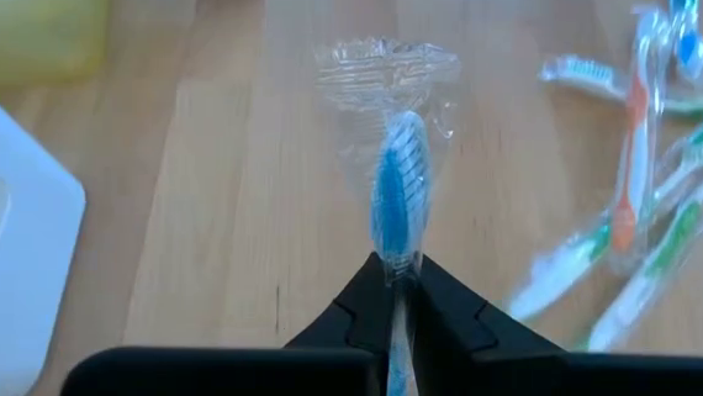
Q: Estimate the camera's range to the blue toothbrush seen at (396, 202). In meters, please.
A: 0.092 m
Q: What's the depth to point (523, 200) (meters)?
A: 0.222 m
Q: Could you tell me how far apart the blue toothbrush seen at (396, 202) and point (555, 326) really are (meters)?
A: 0.151 m
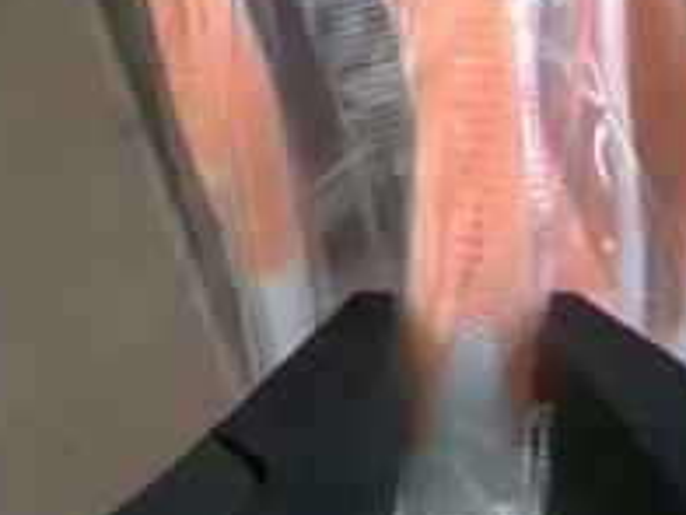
Q: Estimate the camera's range to point (110, 439). In meters, please.
A: 0.178 m
Q: What's the depth to the orange toothbrush seen at (470, 103) (meters)?
A: 0.097 m
Q: Could you tell me how far apart the orange toothbrush seen at (470, 103) and point (40, 15) really are (meters)?
A: 0.109 m
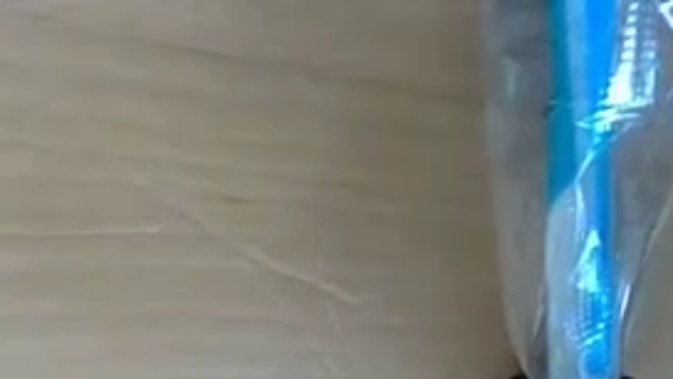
Q: Estimate the camera's range to point (360, 30). In meters, please.
A: 0.085 m
Q: What's the depth to the blue toothbrush seen at (575, 130) (meters)?
A: 0.087 m
Q: Could you tell me how far apart the blue toothbrush seen at (575, 130) and point (372, 43) really are (meters)?
A: 0.024 m
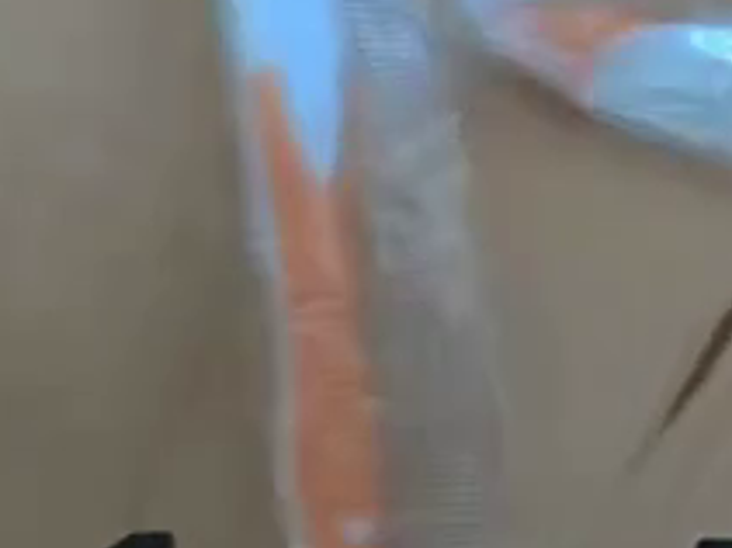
Q: Estimate the camera's range to point (105, 501). In meters, please.
A: 0.122 m
Q: What's the depth to the wrapped orange-and-white toothbrush seen at (334, 348) (meters)?
A: 0.125 m
Q: Could you tell me how far apart point (699, 279) and point (324, 407) really are (meters)?
A: 0.046 m
